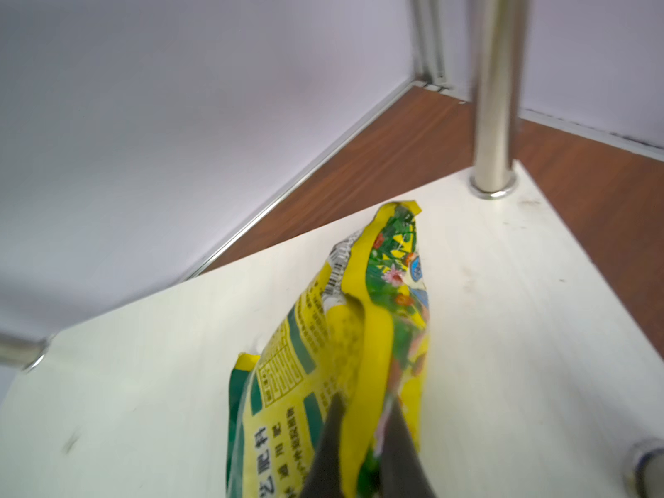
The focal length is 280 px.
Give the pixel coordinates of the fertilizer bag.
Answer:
(354, 310)

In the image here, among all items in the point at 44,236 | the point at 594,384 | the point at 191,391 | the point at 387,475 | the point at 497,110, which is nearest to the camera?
the point at 387,475

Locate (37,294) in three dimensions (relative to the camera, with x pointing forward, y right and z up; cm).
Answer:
(30.3, -30.2, -4.4)

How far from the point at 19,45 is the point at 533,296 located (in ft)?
1.209

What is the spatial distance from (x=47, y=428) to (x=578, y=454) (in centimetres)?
36.5

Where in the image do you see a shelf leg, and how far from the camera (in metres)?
(494, 108), 0.142 metres

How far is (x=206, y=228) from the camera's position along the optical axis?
34.4 centimetres

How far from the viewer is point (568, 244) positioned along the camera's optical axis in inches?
5.69

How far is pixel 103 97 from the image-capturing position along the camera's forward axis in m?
0.242

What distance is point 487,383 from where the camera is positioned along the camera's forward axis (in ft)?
0.422

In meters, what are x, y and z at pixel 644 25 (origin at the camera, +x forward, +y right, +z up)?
(0.212, 0.252, 0.169)

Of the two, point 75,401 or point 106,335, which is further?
point 106,335

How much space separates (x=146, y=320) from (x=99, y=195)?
12.0cm

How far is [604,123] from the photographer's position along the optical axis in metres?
0.276

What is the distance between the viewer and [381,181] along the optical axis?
0.335m

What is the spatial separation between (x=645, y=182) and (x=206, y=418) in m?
0.373

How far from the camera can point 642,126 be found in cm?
25.1

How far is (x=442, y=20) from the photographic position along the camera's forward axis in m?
0.320

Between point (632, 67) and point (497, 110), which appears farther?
point (632, 67)
